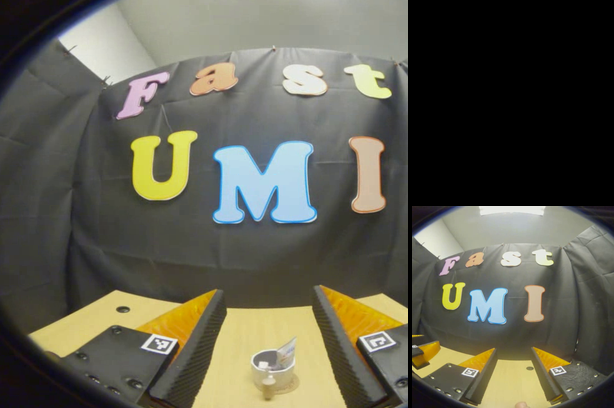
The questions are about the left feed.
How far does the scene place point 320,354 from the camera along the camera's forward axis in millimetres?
314

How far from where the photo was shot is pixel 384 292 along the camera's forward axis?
49.8 centimetres

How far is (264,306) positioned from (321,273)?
268 mm

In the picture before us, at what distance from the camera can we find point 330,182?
1.981 ft

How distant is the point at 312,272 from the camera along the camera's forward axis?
24.21 inches

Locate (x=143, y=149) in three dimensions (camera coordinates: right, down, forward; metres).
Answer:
(-0.289, -0.266, 0.854)

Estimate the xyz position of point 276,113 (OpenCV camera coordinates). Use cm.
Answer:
(26.5, -42.0, 69.1)

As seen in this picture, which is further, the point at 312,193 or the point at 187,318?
the point at 312,193

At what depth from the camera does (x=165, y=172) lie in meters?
0.81

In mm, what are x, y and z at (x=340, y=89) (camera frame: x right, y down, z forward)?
(538, -597, 593)

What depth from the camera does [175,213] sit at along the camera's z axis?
0.78 m

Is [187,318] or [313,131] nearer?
[187,318]

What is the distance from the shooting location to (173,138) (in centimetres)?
81.3

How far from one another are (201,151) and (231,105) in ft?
0.85

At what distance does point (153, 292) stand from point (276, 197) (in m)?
0.69

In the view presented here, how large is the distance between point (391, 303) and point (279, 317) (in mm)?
465

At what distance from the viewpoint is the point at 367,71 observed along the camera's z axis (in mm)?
533

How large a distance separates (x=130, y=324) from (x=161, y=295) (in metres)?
0.25

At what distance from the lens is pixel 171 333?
0.258 feet

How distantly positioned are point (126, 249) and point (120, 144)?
1.806 feet

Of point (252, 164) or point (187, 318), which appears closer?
point (187, 318)
